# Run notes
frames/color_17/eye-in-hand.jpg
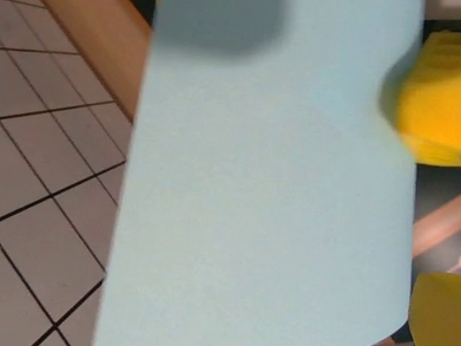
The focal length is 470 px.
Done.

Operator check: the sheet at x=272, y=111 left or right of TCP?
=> Right.
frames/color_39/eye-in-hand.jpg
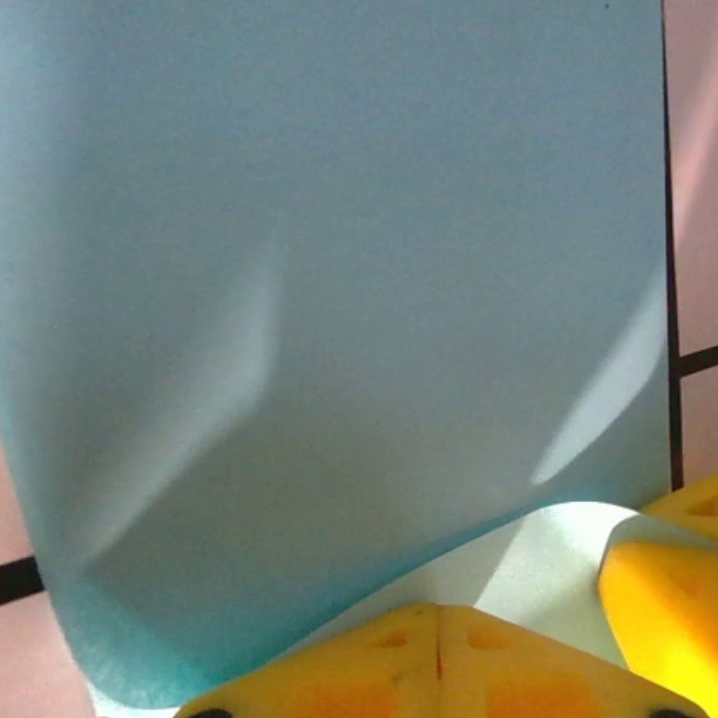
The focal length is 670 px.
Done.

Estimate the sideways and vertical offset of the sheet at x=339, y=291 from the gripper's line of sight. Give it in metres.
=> Left 0.011 m and up 0.047 m.
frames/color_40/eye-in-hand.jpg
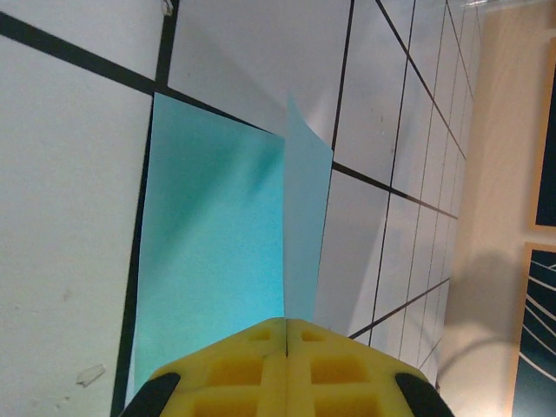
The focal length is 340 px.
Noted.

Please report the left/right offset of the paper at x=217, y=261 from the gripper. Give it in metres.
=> Left 0.020 m.
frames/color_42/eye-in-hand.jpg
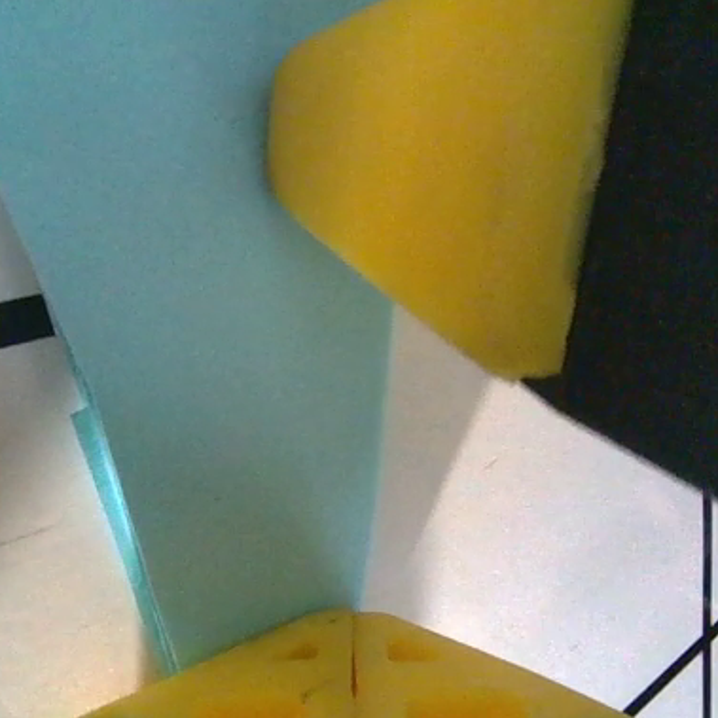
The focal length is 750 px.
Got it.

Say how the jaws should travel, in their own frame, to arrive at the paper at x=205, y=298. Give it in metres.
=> Left 0.015 m, up 0.045 m and forward 0.005 m.
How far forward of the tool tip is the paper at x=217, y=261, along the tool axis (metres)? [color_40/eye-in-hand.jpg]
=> 0.022 m.
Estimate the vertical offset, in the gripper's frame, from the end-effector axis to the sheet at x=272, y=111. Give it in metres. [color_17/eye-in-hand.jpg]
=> Up 0.015 m.
